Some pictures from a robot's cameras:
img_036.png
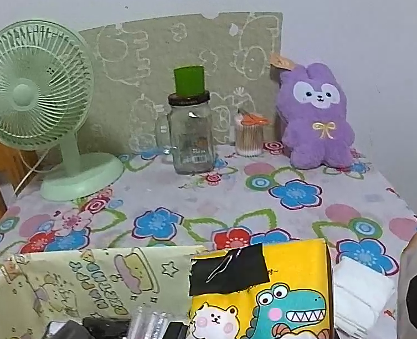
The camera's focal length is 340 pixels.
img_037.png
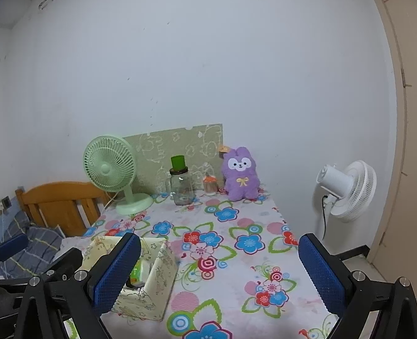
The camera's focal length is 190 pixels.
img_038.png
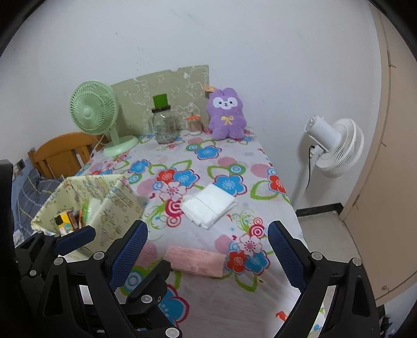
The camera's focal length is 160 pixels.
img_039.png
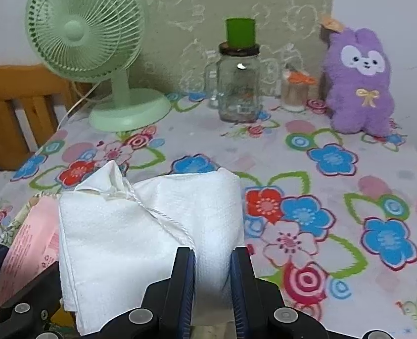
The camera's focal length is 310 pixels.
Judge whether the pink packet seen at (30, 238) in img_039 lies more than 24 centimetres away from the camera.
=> Nope.
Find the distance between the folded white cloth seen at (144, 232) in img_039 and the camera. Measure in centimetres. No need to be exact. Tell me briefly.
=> Looks like 12 centimetres.
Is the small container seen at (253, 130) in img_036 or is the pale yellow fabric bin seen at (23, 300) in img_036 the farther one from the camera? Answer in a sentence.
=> The small container is the farther one.
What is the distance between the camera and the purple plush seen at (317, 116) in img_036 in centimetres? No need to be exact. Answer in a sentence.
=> That's 59 centimetres.
